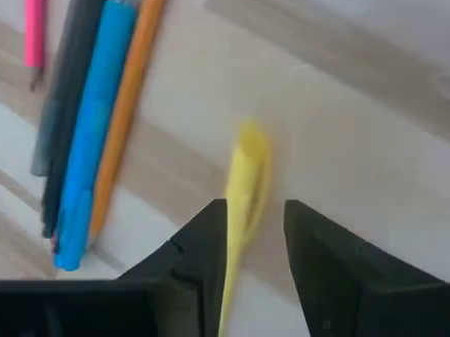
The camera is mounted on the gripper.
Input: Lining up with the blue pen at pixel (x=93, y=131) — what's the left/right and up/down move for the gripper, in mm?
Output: Left: 69 mm, then up: 13 mm.
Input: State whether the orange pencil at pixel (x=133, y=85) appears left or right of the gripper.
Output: Left.
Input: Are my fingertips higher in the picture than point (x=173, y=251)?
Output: Yes.
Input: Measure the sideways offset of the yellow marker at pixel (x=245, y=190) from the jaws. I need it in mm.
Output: Left: 2 mm.
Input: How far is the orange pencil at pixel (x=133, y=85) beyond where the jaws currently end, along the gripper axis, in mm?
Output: 50 mm.
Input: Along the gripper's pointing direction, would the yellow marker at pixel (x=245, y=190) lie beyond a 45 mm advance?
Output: No.
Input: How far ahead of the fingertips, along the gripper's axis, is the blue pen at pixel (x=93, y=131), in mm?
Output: 47 mm.
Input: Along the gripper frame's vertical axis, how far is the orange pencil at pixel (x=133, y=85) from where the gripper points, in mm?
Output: Up: 33 mm.
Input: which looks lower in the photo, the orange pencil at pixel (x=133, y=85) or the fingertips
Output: The fingertips.
